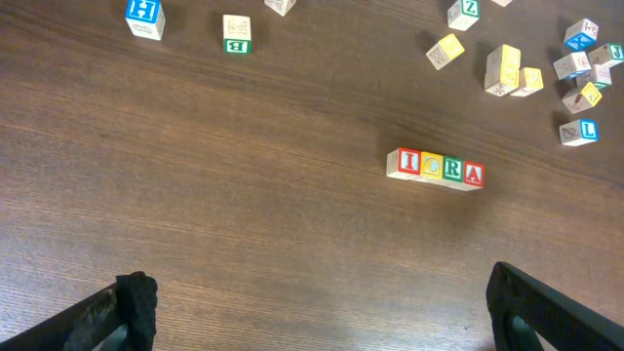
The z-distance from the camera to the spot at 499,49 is 45.7 centimetres.
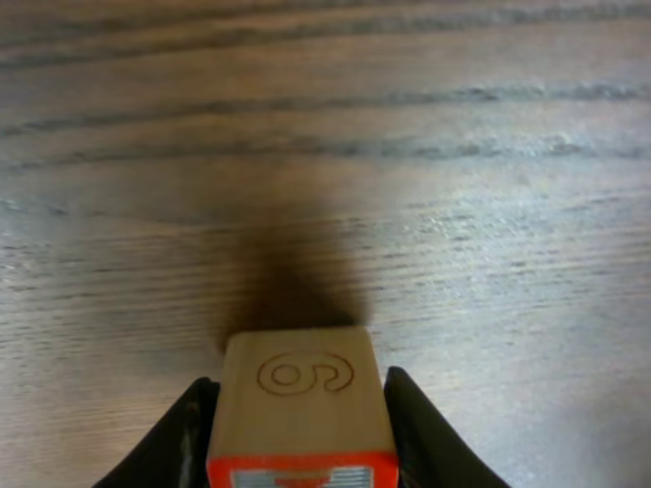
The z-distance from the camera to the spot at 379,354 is 10.5 centimetres.
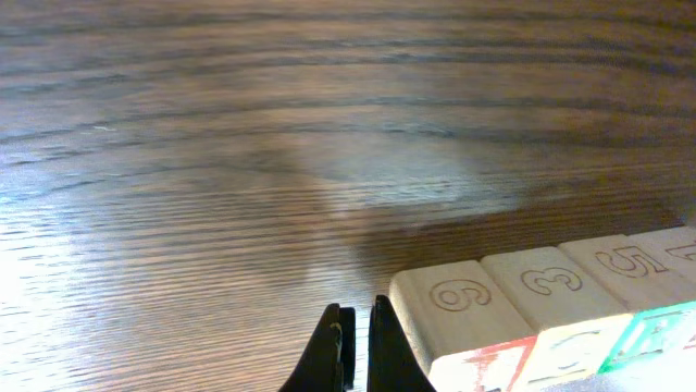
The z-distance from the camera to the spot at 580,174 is 10.6 centimetres.
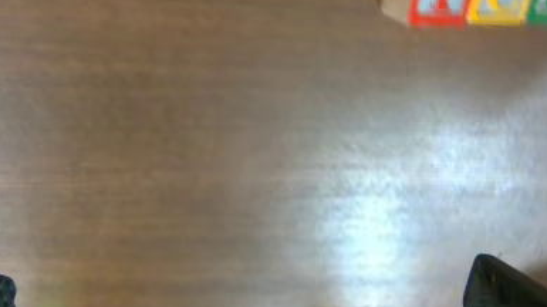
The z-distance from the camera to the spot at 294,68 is 25.1 centimetres.
